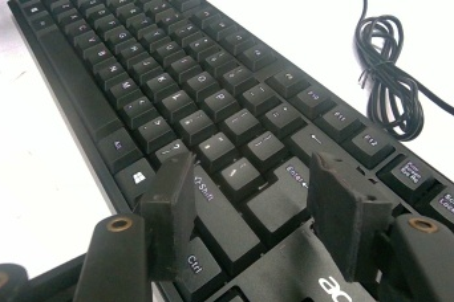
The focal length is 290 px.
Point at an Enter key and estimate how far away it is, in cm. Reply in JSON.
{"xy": [275, 209], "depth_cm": 12.0}
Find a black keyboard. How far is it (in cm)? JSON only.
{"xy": [171, 85], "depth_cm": 16.5}
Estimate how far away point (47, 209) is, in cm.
14.6
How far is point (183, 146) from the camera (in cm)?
14.1
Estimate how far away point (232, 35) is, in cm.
18.8
